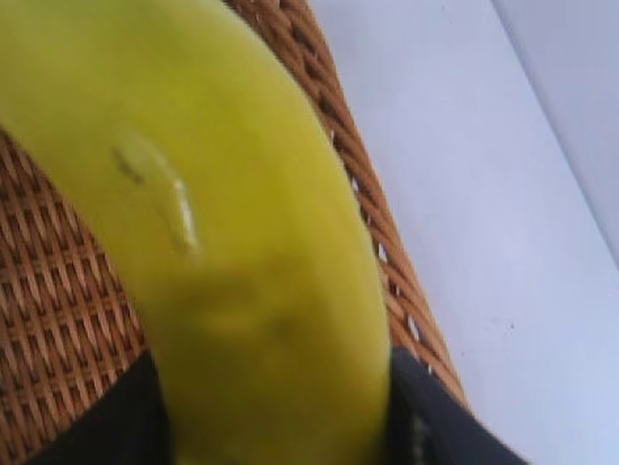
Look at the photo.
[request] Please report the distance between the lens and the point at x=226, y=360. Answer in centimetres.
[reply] 9.0 centimetres
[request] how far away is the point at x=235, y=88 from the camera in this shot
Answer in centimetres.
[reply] 8.7 centimetres
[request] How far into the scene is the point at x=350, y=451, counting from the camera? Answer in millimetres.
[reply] 96 millimetres
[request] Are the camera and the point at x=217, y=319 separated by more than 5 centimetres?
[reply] Yes
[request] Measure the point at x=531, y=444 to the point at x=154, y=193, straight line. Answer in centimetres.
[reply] 26.5 centimetres
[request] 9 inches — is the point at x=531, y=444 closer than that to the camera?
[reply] No
